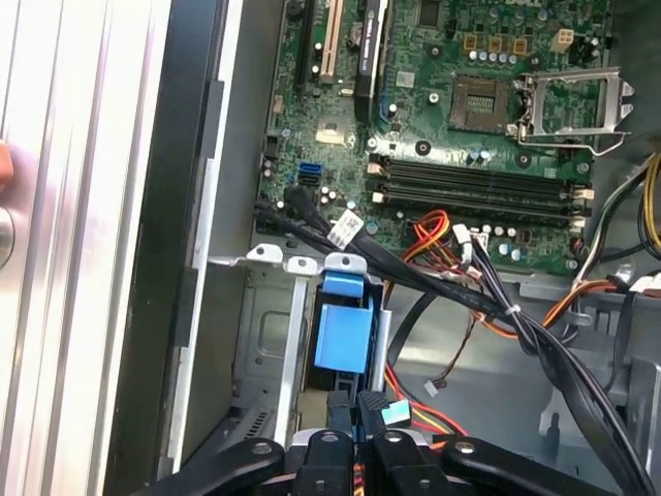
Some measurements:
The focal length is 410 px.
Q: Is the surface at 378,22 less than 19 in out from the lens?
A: Yes
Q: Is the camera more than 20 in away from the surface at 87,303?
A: No
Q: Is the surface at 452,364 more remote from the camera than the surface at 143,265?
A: Yes
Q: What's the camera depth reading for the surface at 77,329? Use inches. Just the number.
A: 13.6
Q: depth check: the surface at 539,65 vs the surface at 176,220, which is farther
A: surface at 539,65
